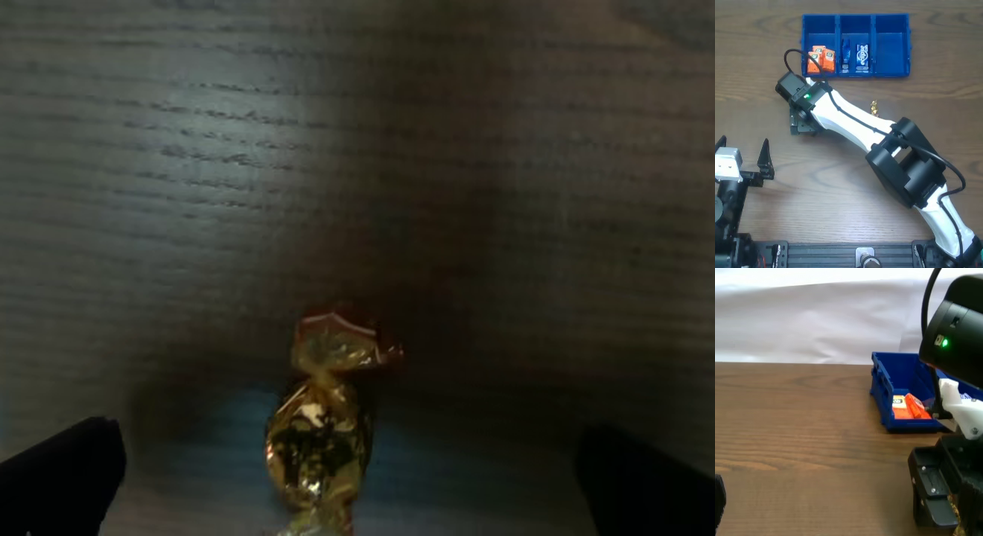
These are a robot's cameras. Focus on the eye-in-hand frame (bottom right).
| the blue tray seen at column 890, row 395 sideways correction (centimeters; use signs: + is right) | +6.6 |
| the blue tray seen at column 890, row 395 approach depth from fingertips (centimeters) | 27.3 |
